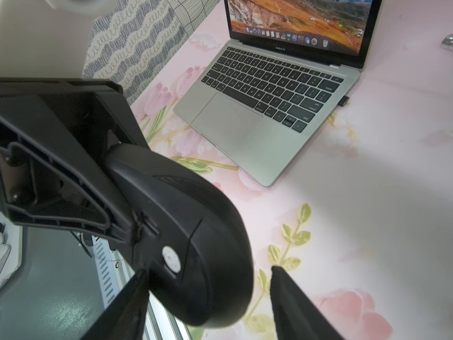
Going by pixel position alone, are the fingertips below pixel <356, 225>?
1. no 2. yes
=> 2
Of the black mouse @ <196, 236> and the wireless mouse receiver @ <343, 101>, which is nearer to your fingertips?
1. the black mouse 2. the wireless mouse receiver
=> 1
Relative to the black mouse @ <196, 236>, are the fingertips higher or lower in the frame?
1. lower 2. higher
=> 1
